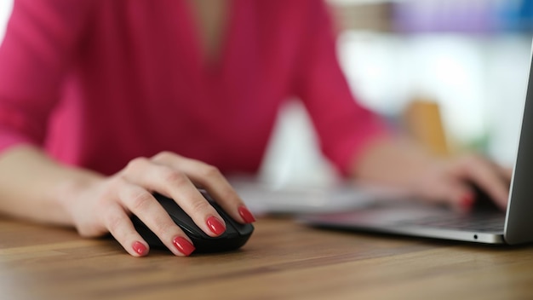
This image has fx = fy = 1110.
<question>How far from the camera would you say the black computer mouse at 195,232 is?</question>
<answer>It's about 0.777 metres away.</answer>
